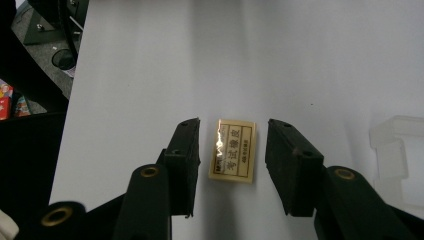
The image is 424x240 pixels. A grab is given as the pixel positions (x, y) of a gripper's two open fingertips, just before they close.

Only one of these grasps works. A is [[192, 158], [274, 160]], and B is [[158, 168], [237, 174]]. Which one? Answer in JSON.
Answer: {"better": "A", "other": "finger_hits_object"}

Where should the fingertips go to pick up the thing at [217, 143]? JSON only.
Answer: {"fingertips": [[194, 150], [273, 154]]}

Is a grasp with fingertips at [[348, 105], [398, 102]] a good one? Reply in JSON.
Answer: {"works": false, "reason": "misses"}

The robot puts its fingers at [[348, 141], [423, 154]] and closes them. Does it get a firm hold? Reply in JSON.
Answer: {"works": true}

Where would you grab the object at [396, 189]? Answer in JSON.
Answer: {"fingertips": [[358, 148], [413, 161]]}

